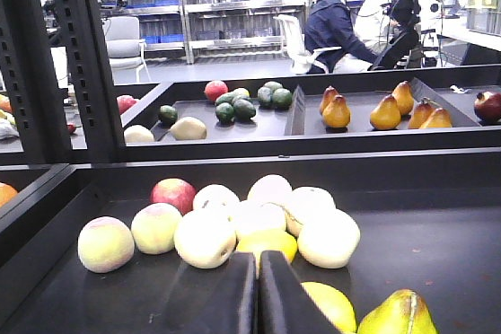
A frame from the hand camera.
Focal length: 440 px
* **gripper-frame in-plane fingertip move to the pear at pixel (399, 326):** Right: 13.3 cm / down: 20.1 cm
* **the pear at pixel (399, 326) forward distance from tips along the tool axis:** 22.3 cm
